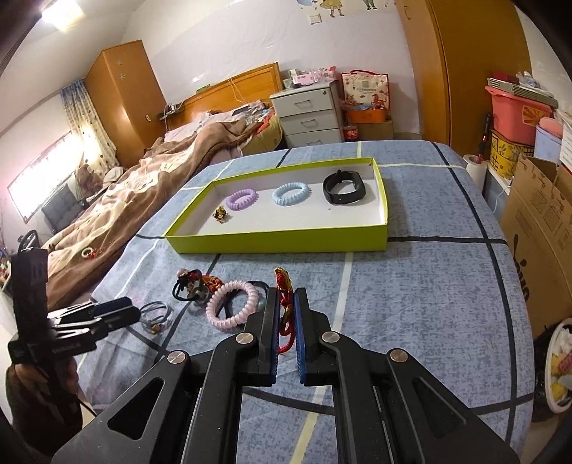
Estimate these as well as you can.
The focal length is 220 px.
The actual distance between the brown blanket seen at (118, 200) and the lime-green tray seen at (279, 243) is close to 1.046 meters.
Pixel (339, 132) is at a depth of 1.271 meters.
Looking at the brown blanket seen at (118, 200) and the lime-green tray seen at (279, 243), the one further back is the brown blanket.
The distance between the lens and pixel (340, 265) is 0.203 meters.
